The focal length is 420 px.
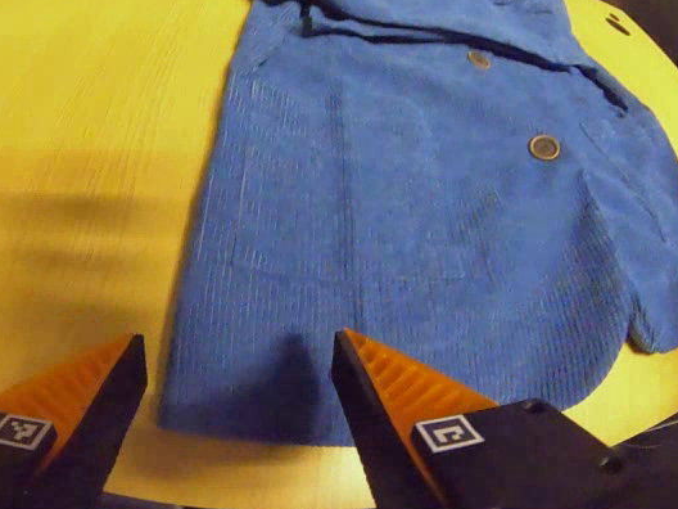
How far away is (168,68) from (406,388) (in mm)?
259

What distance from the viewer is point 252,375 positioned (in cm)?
16.5

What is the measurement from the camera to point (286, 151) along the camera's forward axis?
0.714 feet

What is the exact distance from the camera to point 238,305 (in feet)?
0.577

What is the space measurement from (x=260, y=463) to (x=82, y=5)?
16.91 inches

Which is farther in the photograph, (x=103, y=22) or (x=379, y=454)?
(x=103, y=22)

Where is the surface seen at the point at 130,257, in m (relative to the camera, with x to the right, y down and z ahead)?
(-0.098, 0.004, 0.178)

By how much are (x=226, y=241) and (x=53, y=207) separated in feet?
0.323

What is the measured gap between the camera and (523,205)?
0.235 m

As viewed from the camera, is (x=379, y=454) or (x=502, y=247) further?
(x=502, y=247)

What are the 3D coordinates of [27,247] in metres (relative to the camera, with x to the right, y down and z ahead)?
(-0.157, 0.001, 0.166)

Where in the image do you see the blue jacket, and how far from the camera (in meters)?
(432, 176), 0.234 meters

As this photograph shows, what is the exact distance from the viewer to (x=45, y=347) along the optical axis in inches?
5.94

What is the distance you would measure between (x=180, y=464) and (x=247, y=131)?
0.197 metres

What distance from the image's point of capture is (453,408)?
101 mm

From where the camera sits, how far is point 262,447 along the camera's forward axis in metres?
0.157

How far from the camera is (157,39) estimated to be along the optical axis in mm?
247
